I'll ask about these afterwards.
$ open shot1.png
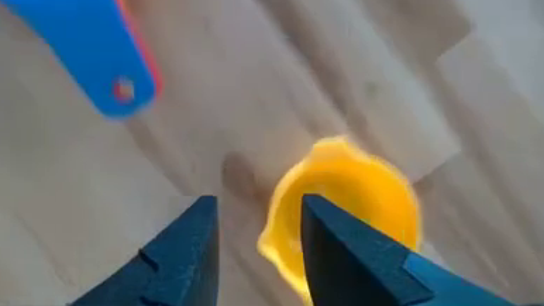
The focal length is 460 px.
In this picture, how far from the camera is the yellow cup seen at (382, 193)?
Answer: Somewhere near 24 cm.
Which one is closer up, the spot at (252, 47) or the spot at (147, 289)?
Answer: The spot at (147, 289) is closer.
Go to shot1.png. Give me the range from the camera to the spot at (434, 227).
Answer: 27 cm from the camera.
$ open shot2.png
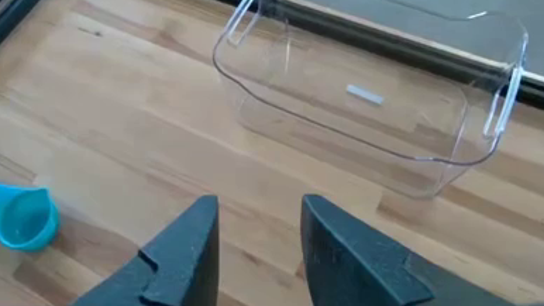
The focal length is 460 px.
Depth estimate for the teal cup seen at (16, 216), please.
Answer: Looks like 45 cm.
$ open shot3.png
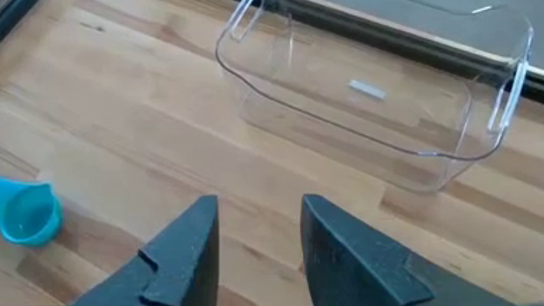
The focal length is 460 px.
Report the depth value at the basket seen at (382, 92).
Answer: Roughly 52 cm.
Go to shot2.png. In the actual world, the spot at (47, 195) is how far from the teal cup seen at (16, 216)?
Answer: Somewhere around 4 cm.
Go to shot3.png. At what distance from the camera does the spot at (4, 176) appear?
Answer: I'd estimate 48 cm.
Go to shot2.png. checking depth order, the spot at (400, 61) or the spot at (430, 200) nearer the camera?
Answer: The spot at (430, 200) is closer to the camera.
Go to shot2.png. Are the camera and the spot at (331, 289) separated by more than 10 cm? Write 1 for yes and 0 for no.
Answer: 0
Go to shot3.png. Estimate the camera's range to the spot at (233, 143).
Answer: I'd estimate 50 cm.
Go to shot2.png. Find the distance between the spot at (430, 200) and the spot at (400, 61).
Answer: 17 cm or so.
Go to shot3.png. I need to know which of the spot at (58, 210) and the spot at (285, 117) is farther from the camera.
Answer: The spot at (285, 117) is the more distant one.
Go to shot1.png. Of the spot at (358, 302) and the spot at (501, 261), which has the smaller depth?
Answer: I'd say the spot at (358, 302).
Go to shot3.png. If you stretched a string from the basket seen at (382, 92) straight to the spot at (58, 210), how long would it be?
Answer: 36 cm
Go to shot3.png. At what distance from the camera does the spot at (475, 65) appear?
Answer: 52 cm.
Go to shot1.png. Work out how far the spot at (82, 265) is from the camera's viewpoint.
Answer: Maybe 25 cm.
